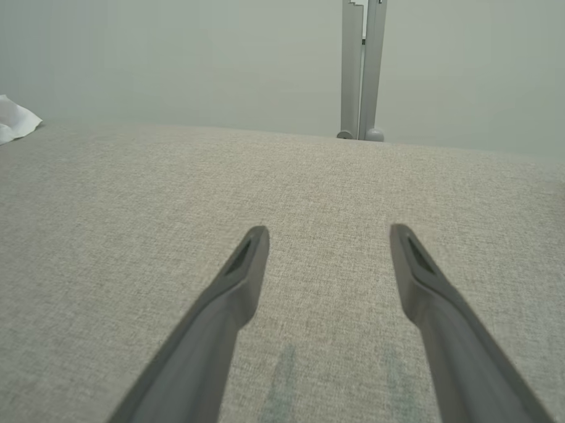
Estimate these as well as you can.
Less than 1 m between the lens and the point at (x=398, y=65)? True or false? True
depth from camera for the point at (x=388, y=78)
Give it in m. 0.502
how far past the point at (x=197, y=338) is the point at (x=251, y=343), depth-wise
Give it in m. 0.077
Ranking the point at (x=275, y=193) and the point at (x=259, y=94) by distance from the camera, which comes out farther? point at (x=259, y=94)
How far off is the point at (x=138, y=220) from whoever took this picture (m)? 0.226
